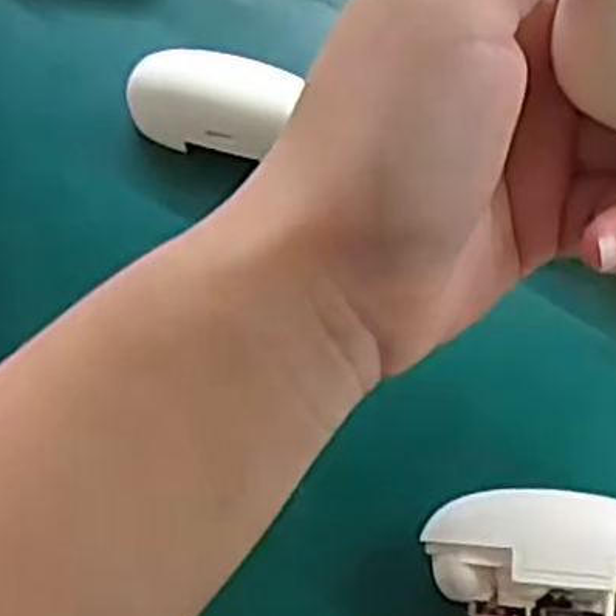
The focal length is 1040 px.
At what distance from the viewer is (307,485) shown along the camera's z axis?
0.272 meters

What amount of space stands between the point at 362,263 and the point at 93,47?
19.8 centimetres

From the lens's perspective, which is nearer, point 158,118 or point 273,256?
point 273,256

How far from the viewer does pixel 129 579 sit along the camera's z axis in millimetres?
211

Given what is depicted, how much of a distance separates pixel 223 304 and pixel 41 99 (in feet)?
0.591

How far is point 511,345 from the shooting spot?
0.291 meters

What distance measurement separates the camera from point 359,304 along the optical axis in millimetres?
199

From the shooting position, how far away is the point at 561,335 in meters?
0.293

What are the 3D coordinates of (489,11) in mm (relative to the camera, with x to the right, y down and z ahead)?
(32, -52, 183)

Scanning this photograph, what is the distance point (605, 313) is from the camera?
29.6cm

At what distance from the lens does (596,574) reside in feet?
0.818

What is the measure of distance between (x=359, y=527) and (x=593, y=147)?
11.4 centimetres

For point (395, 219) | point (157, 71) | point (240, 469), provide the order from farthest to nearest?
point (157, 71), point (240, 469), point (395, 219)

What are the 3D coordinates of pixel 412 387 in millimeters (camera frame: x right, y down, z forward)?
(29, 22, 286)

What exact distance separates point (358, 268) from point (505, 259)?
0.179 feet

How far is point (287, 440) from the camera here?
211mm

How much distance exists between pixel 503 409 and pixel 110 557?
0.127 m

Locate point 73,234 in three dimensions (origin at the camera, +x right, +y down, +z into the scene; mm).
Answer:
(-72, -22, 319)

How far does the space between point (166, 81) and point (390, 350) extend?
0.145m

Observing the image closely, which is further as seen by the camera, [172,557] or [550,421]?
[550,421]

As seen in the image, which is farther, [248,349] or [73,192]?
[73,192]

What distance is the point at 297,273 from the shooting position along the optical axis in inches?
7.59

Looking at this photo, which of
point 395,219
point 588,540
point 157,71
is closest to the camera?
point 395,219
